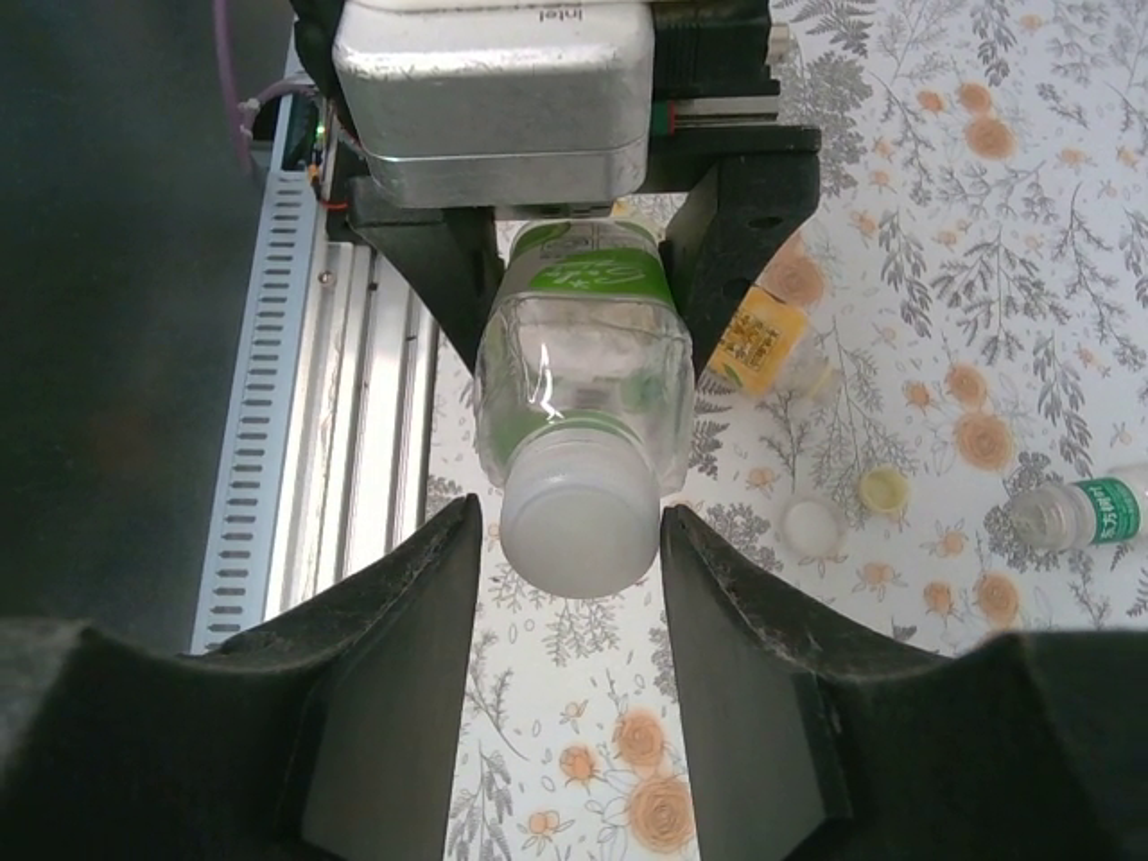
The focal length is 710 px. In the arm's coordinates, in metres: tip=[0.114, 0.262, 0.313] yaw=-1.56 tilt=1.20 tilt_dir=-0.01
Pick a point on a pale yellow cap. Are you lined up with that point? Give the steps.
Pale yellow cap: at (883, 490)
Spot straight below the gripper: (569, 518)
Gap right in the image ≈ 0.227 m
Gap up in the image ≈ 0.086 m
Image right, in the arm's axes = (cos(yaw), sin(yaw)) = (cos(-1.56), sin(-1.56)) = (0.011, -1.000)
Image up, in the arm's axes = (-sin(yaw), cos(yaw)) = (1.000, 0.011)
Move = gap right × image right + gap up × image up = 0.227 × (0.011, -1.000) + 0.086 × (1.000, 0.011) = (0.088, -0.226) m
New position = tip + move = (0.114, 0.262) + (0.088, -0.226) = (0.202, 0.036) m
Distance to move = √(0.088² + (-0.226)²) = 0.243 m
Lined up (within 0.02 m)? 0.243 ≥ 0.02, so no
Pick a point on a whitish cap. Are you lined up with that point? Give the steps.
Whitish cap: at (578, 524)
Spot straight below the gripper: (569, 518)
Gap right in the image ≈ 0.001 m
Gap up in the image ≈ -0.003 m
Image right, in the arm's axes = (cos(yaw), sin(yaw)) = (cos(-1.56), sin(-1.56)) = (0.011, -1.000)
Image up, in the arm's axes = (-sin(yaw), cos(yaw)) = (1.000, 0.011)
Move = gap right × image right + gap up × image up = 0.001 × (0.011, -1.000) + (-0.003) × (1.000, 0.011) = (-0.003, -0.001) m
New position = tip + move = (0.114, 0.262) + (-0.003, -0.001) = (0.111, 0.261) m
Distance to move = √((-0.003)² + (-0.001)²) = 0.003 m
Lined up (within 0.02 m)? 0.003 < 0.02, so yes
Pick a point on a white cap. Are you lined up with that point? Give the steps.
White cap: at (811, 524)
Spot straight below the gripper: (569, 518)
Gap right in the image ≈ 0.176 m
Gap up in the image ≈ 0.061 m
Image right, in the arm's axes = (cos(yaw), sin(yaw)) = (cos(-1.56), sin(-1.56)) = (0.011, -1.000)
Image up, in the arm's axes = (-sin(yaw), cos(yaw)) = (1.000, 0.011)
Move = gap right × image right + gap up × image up = 0.176 × (0.011, -1.000) + 0.061 × (1.000, 0.011) = (0.063, -0.175) m
New position = tip + move = (0.114, 0.262) + (0.063, -0.175) = (0.177, 0.087) m
Distance to move = √(0.063² + (-0.175)²) = 0.186 m
Lined up (within 0.02 m)? 0.186 ≥ 0.02, so no
